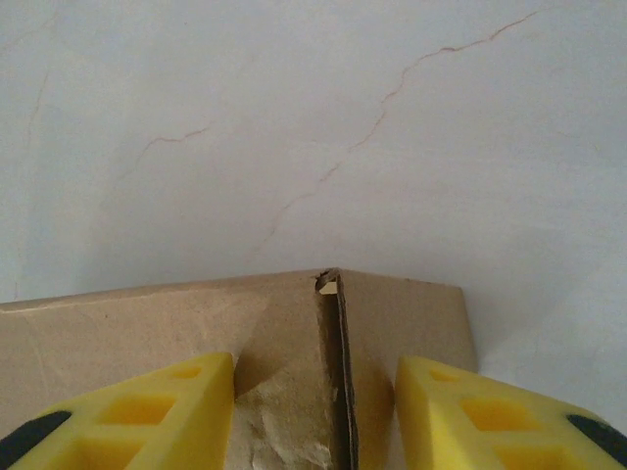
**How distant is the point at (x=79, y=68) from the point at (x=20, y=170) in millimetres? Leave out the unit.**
154

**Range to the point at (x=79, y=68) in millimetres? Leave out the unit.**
406

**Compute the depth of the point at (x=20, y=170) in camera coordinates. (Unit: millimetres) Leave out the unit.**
459

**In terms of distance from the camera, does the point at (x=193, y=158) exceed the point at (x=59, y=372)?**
Yes.

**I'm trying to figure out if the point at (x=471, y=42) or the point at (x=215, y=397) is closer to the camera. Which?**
point at (x=215, y=397)

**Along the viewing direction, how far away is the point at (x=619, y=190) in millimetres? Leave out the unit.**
181

